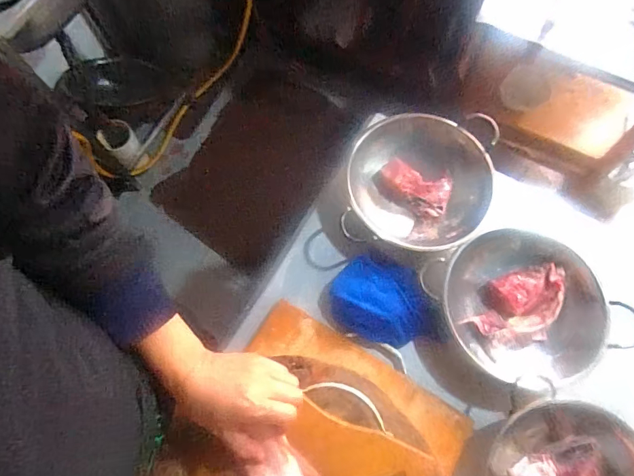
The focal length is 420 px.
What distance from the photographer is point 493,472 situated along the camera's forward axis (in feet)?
1.96

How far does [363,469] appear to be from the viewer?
48.7 centimetres

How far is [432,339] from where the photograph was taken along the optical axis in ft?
2.08

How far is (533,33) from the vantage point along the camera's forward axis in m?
1.34

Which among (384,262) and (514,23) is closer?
(384,262)

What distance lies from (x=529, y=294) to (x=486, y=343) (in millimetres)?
102

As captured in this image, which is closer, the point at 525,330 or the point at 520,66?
the point at 525,330

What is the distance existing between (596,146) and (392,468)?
122.5 cm

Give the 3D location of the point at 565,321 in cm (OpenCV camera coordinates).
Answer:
(36.5, 12.3, 61.5)

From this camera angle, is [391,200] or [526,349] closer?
[526,349]

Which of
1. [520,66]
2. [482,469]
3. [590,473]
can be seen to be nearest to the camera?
[590,473]

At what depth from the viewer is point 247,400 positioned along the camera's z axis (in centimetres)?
45.9

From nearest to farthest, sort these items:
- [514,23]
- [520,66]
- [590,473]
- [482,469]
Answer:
[590,473]
[482,469]
[520,66]
[514,23]

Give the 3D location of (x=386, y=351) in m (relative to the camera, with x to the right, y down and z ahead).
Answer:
(0.106, 0.173, 0.636)

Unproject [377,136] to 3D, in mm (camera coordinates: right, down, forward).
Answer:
(100, -167, 689)

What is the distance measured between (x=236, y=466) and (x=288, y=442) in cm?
6.1

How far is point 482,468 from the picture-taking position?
1.993 ft

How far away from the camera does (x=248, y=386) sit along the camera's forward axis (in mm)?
466

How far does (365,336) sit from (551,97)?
95.9cm

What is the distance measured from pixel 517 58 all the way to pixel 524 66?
0.03 meters

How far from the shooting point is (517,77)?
114.3 centimetres

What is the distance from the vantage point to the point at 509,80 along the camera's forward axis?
115.0cm

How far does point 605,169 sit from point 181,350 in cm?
123.1
